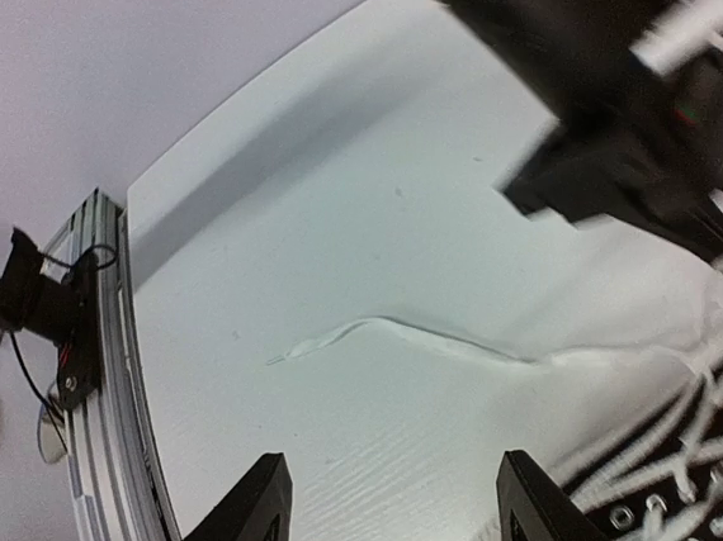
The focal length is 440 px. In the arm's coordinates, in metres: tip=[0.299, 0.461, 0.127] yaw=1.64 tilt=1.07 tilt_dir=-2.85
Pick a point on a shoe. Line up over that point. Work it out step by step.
Shoe: at (710, 480)
Going straight down, the gripper lands at: (494, 483)
Gap right in the picture ≈ 0.090 m
Gap up in the picture ≈ -0.015 m
Picture right, in the arm's axes = (cos(yaw), sin(yaw)) = (cos(1.64), sin(1.64)) = (-0.069, 0.998)
Picture up, in the arm's axes = (-sin(yaw), cos(yaw)) = (-0.998, -0.069)
Move = gap right × picture right + gap up × picture up = 0.090 × (-0.069, 0.998) + (-0.015) × (-0.998, -0.069) = (0.009, 0.091) m
Goal = tip + move = (0.299, 0.461) + (0.009, 0.091) = (0.308, 0.552) m
Length of the move = √(0.009² + 0.091²) = 0.091 m
Already lined up (within 0.02 m)? 0.091 ≥ 0.02, so no
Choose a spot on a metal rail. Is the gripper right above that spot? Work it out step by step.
Metal rail: at (116, 389)
Going straight down, the gripper lands at: (494, 483)
Gap right in the picture ≈ -0.325 m
Gap up in the picture ≈ 0.070 m
Picture right, in the arm's axes = (cos(yaw), sin(yaw)) = (cos(1.64), sin(1.64)) = (-0.069, 0.998)
Picture up, in the arm's axes = (-sin(yaw), cos(yaw)) = (-0.998, -0.069)
Move = gap right × picture right + gap up × picture up = -0.325 × (-0.069, 0.998) + 0.070 × (-0.998, -0.069) = (-0.047, -0.329) m
Goal = tip + move = (0.299, 0.461) + (-0.047, -0.329) = (0.252, 0.132) m
Length of the move = √((-0.047)² + (-0.329)²) = 0.332 m
Lined up (within 0.02 m)? 0.332 ≥ 0.02, so no
